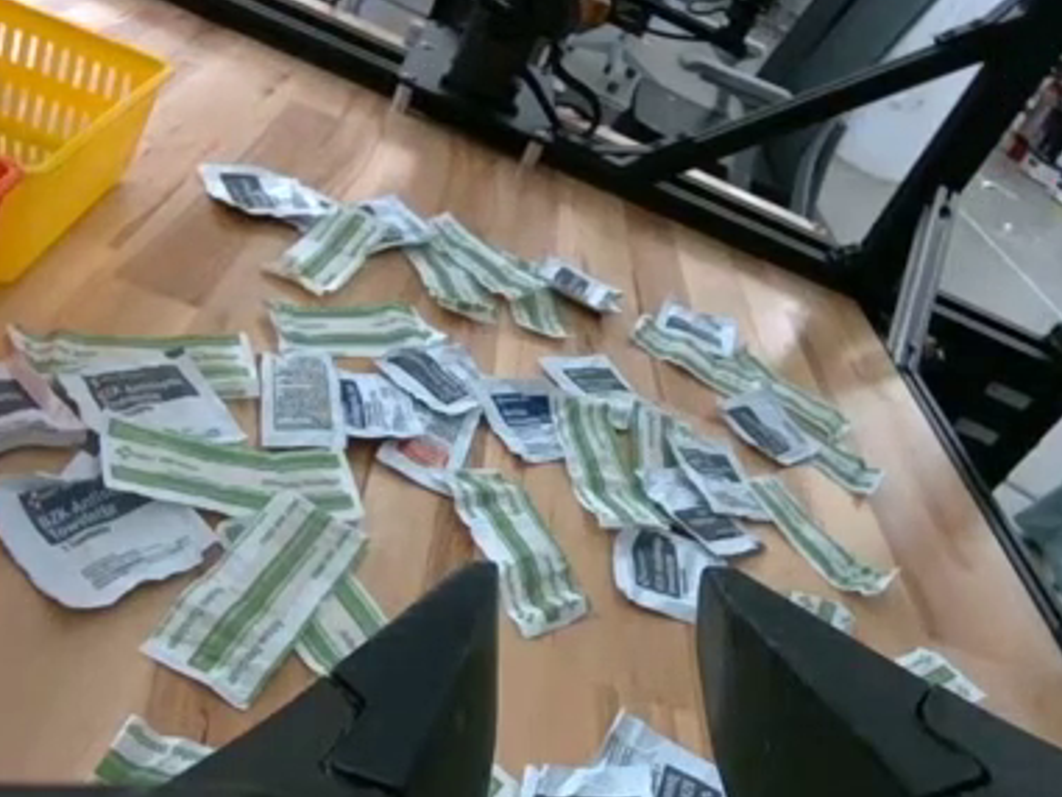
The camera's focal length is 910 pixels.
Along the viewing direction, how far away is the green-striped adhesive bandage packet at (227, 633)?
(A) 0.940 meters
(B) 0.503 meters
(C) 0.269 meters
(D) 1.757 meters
(C) 0.269 meters
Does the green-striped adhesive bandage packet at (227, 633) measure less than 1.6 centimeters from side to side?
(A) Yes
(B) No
(B) No
